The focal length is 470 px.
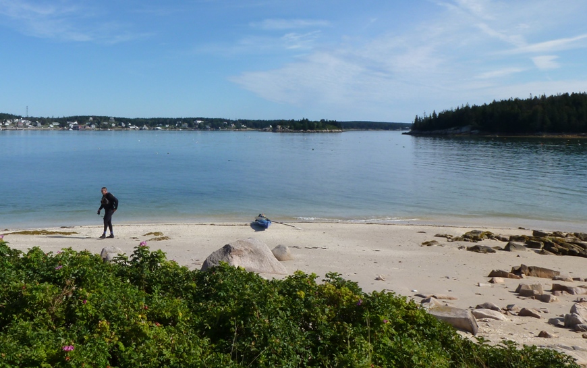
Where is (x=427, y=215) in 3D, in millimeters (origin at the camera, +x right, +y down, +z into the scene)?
(7858, 1821, 27344)

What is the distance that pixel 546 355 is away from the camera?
5.84 m

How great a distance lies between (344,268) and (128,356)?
955cm

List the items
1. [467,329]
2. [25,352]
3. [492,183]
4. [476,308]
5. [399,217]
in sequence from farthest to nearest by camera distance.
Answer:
[492,183], [399,217], [476,308], [467,329], [25,352]

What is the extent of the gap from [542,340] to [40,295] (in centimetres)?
738

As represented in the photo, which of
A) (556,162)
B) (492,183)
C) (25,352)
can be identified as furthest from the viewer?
(556,162)

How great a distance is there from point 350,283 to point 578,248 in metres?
14.2

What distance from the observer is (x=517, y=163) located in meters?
58.0

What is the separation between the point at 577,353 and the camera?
6594 mm

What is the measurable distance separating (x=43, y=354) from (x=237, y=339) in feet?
6.58

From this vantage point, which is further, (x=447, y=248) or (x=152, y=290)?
(x=447, y=248)

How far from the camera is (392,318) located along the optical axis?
5.98m

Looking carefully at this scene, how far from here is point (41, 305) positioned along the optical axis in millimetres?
5516

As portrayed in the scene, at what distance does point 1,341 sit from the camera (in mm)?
4559

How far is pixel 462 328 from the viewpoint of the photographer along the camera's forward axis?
304 inches

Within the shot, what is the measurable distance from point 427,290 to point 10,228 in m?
19.3

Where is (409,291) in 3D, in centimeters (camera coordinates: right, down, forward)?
(283, 262, 1138)

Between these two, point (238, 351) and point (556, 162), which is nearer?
point (238, 351)

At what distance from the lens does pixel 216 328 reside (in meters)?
5.68

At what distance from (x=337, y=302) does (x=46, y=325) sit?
3.54 meters

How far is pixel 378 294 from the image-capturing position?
254 inches

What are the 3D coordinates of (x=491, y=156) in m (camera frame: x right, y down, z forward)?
(29.24, -3.99, 68.81)

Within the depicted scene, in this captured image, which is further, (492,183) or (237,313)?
(492,183)
